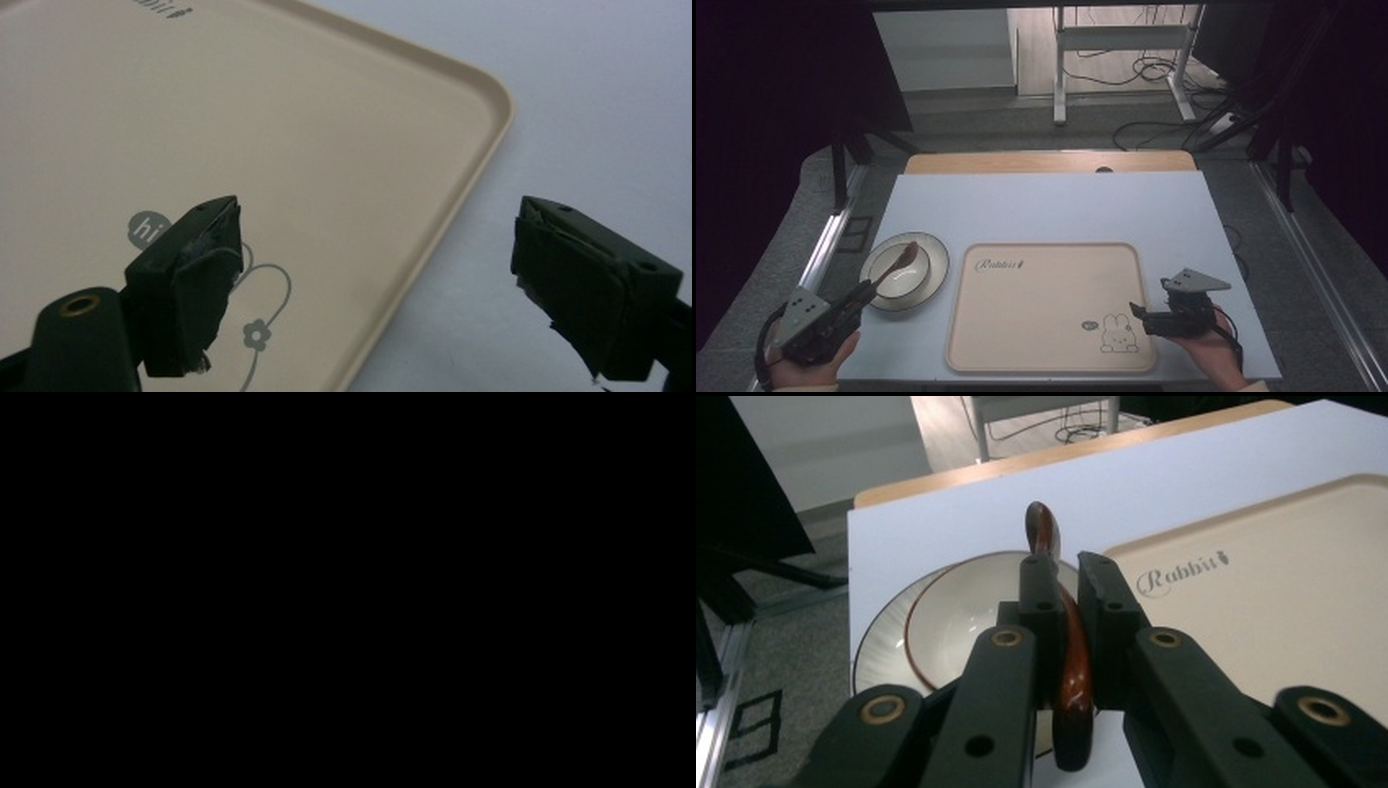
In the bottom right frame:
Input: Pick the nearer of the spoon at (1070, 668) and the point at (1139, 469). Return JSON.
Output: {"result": "spoon at (1070, 668)"}
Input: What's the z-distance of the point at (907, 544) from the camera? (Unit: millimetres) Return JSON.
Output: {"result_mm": 397}
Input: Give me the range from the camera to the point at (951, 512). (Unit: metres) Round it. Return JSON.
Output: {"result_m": 0.44}
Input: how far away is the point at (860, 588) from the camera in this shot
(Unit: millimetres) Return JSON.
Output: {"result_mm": 349}
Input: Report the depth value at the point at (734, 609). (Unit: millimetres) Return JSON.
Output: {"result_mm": 1219}
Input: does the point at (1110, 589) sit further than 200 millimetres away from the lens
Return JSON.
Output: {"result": false}
